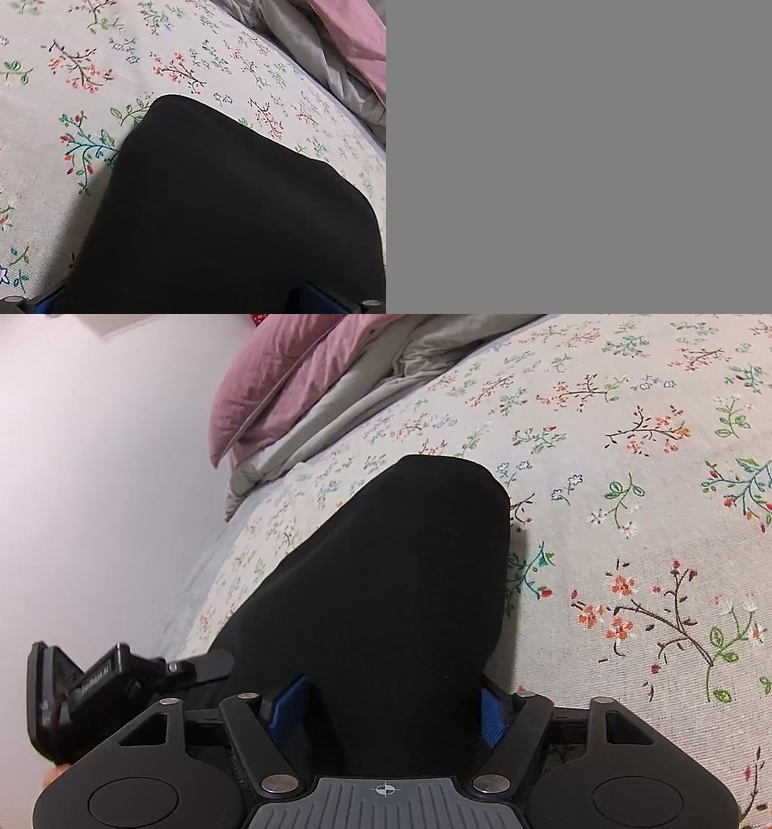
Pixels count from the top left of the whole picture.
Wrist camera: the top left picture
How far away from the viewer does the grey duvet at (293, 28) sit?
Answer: 52.7 cm
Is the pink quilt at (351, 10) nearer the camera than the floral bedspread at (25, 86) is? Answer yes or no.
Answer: no
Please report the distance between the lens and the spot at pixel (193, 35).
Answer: 34.1 cm
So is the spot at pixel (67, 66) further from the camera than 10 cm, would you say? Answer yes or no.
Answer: yes
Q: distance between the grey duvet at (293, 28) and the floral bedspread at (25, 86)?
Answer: 48.0 cm
